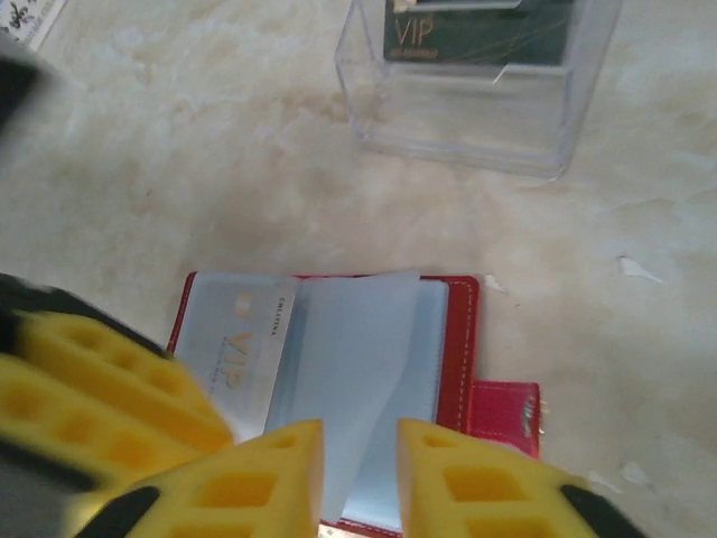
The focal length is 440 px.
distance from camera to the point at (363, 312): 19.2 cm
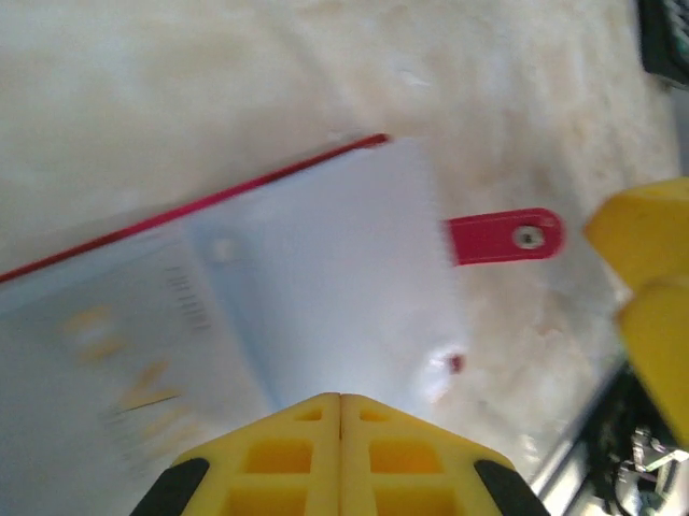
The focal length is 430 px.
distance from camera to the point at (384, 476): 6.0 cm
